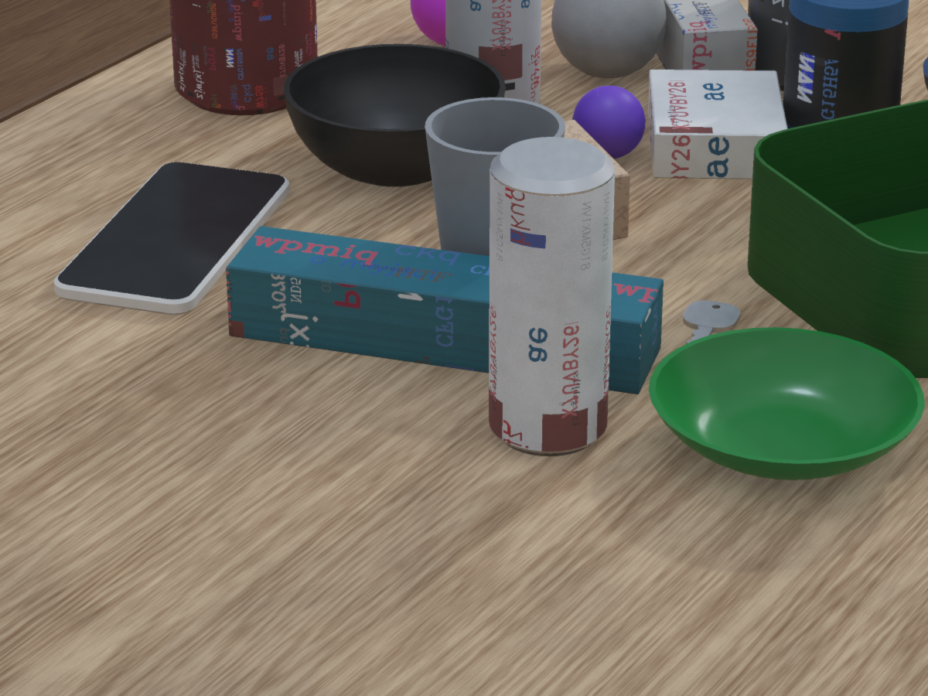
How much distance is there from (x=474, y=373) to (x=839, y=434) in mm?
174

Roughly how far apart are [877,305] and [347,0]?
0.54 m

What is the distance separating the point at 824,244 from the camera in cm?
124.3

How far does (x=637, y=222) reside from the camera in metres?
1.37

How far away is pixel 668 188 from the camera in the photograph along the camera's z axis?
1.41m

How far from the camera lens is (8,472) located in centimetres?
115.3

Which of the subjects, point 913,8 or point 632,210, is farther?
point 913,8

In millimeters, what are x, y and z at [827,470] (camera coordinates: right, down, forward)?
(154, 52, 1117)

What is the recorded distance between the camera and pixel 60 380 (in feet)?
4.02

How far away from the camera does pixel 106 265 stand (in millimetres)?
1309

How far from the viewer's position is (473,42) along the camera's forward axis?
56.93 inches

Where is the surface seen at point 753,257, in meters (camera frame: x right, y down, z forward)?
(0.144, -0.045, 1.309)

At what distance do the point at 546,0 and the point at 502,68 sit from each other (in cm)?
20.8

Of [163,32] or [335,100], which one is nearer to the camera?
[335,100]

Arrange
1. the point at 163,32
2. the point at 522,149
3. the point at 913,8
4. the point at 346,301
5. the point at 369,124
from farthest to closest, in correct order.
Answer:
the point at 163,32, the point at 913,8, the point at 369,124, the point at 346,301, the point at 522,149

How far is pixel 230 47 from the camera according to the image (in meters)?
1.47

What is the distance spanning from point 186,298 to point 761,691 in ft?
1.30
